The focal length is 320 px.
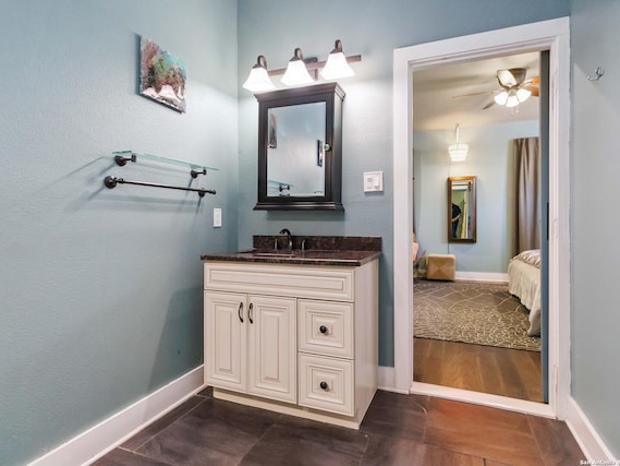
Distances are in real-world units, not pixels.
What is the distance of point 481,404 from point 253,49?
2.68 meters

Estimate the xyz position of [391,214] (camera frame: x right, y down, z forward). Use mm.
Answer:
(499, -113, 1946)

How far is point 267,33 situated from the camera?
2272 mm

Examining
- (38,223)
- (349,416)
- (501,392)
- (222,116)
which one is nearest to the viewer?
(38,223)

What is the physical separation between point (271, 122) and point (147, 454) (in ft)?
6.22

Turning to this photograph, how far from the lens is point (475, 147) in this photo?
18.0 ft

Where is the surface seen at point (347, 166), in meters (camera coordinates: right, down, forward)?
(0.24, -0.43, 2.07)

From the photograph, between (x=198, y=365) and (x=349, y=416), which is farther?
(x=198, y=365)

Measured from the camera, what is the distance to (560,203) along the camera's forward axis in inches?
63.0

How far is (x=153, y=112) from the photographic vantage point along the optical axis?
1730 millimetres

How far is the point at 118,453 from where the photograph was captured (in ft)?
4.83

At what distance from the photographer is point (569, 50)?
1.58 metres

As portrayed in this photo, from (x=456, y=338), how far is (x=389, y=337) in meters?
1.16

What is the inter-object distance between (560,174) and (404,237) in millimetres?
845

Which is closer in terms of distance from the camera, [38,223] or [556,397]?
[38,223]

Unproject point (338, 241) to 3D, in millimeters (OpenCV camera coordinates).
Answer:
(186, 56, 2089)

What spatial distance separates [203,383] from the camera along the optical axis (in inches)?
81.8

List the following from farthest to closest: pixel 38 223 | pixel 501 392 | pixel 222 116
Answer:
pixel 222 116 → pixel 501 392 → pixel 38 223

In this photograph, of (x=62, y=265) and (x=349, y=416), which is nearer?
(x=62, y=265)

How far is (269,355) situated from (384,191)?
3.74 feet

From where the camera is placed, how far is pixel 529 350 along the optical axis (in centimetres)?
247

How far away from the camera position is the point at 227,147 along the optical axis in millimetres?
2279

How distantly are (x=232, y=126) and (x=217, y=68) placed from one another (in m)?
0.37
